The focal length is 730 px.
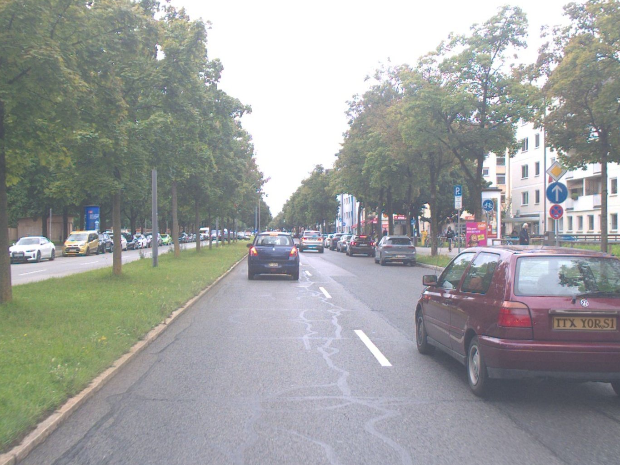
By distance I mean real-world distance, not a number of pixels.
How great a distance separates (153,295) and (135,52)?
5160 millimetres

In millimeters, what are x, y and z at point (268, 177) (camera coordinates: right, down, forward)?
(-3366, -4252, 60026)

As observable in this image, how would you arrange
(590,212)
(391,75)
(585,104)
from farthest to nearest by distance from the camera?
(590,212) → (391,75) → (585,104)

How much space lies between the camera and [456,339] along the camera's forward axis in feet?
26.0

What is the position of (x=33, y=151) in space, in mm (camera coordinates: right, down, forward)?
(-4283, -1200, 11266)

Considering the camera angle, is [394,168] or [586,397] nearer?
[586,397]

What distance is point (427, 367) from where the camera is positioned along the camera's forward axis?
8.41 m

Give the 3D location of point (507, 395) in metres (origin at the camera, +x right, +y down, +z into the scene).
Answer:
(1.71, 1.35, 6.43)

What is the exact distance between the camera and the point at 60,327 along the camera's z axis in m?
9.74

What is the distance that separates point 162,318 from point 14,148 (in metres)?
3.37

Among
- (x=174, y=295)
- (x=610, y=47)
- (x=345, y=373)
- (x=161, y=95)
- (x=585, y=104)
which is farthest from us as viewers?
(x=161, y=95)

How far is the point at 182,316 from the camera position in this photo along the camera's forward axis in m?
13.0

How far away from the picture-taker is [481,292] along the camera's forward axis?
7315 mm

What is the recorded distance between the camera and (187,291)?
15.9 meters

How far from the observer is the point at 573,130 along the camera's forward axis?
18701mm

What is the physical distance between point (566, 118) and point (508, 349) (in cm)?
1416

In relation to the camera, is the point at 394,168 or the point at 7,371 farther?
the point at 394,168

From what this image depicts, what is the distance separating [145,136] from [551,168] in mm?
11378

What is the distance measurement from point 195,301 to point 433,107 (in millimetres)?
17618

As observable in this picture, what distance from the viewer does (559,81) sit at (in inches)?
632

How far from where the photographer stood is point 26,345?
26.5 feet

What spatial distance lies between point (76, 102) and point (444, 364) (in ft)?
19.5
